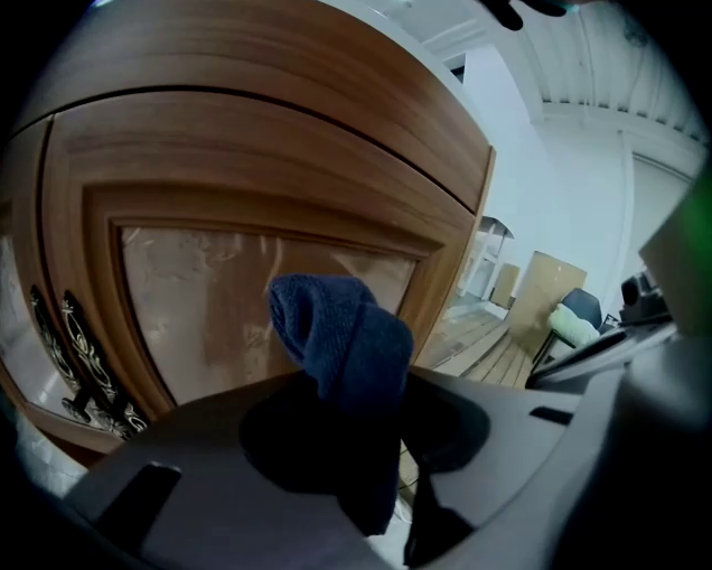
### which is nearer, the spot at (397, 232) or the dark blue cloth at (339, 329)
The dark blue cloth at (339, 329)

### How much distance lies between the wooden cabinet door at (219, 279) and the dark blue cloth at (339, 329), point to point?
About 5.7 centimeters

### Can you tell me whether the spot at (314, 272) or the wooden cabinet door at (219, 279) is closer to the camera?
The wooden cabinet door at (219, 279)

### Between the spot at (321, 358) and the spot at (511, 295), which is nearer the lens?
The spot at (321, 358)

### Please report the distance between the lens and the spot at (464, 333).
About 97.0 centimeters

